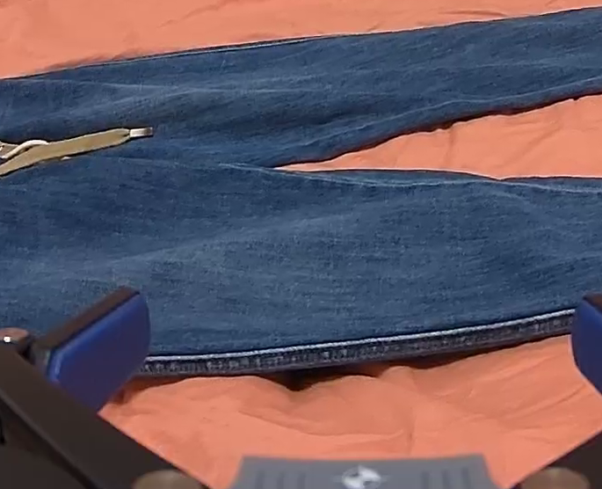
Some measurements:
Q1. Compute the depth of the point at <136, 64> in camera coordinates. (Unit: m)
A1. Depth: 0.726 m.

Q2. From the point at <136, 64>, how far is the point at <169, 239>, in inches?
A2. Straight line: 11.4 in.

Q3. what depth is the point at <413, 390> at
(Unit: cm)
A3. That's 37.7 cm.

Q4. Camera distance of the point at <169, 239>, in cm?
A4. About 53.8 cm from the camera.

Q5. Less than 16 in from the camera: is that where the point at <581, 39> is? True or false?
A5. False

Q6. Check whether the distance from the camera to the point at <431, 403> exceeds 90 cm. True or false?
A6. False

